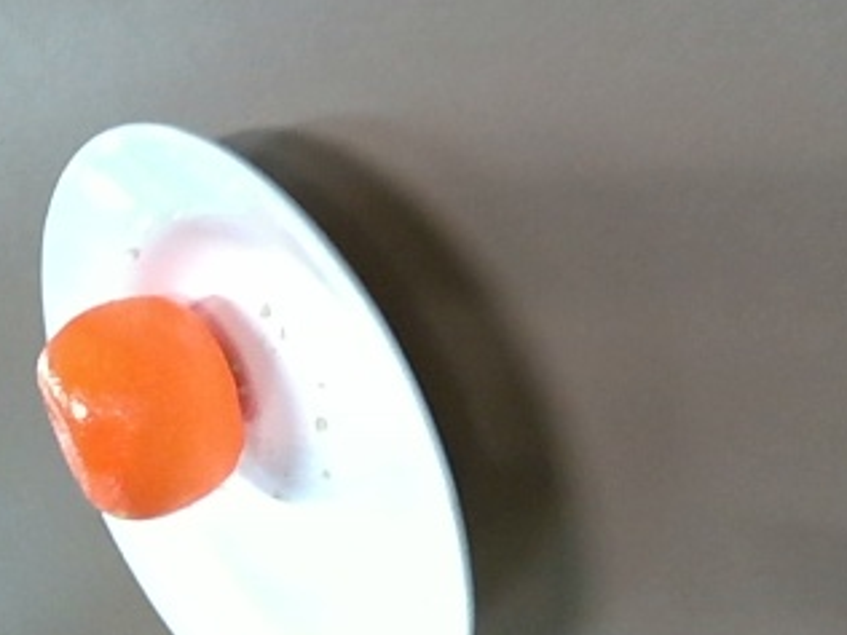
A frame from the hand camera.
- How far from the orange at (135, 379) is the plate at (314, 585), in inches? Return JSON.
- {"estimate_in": 3.7}
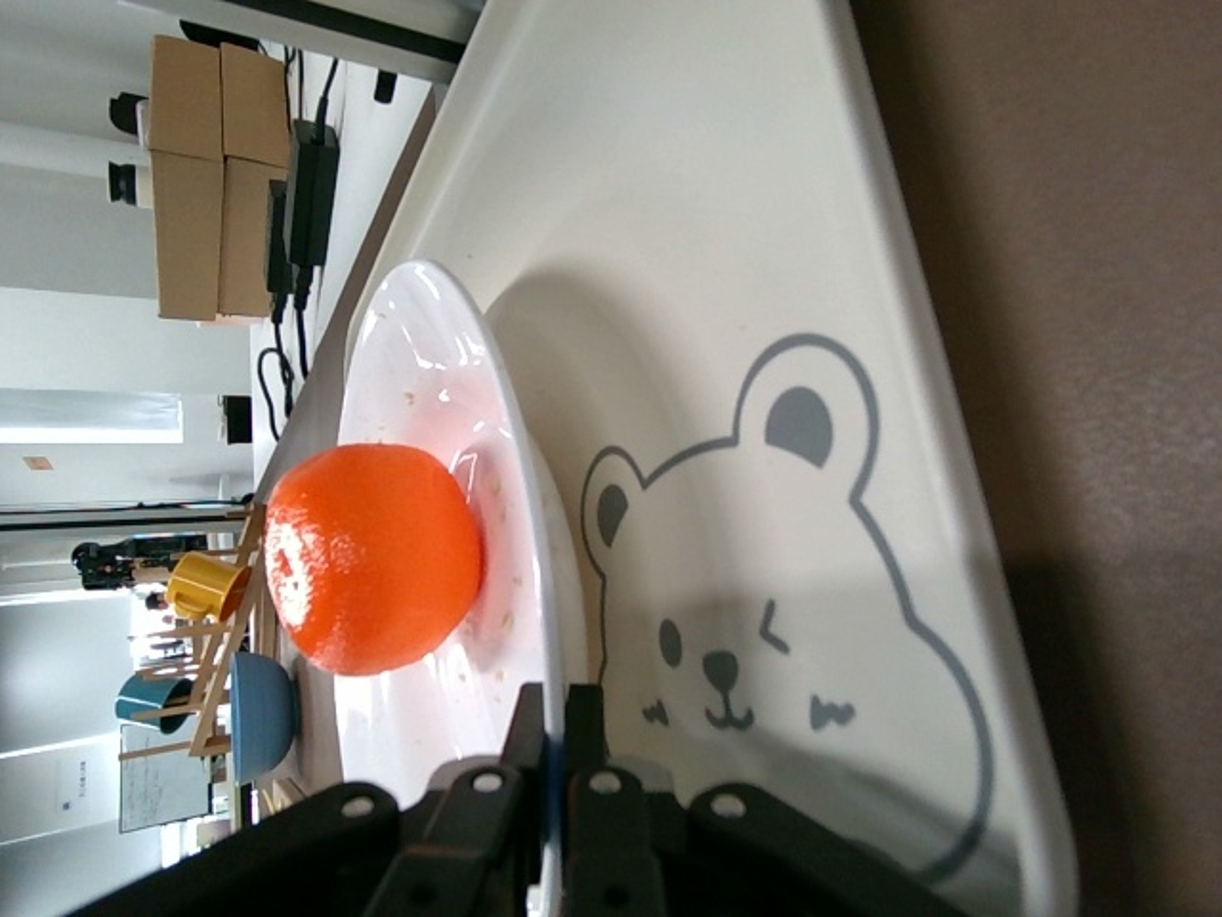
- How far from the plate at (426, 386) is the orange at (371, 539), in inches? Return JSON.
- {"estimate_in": 2.4}
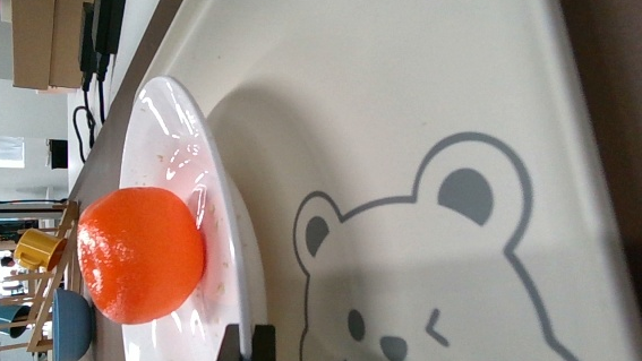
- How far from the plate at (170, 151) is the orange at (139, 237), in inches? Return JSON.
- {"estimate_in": 2.3}
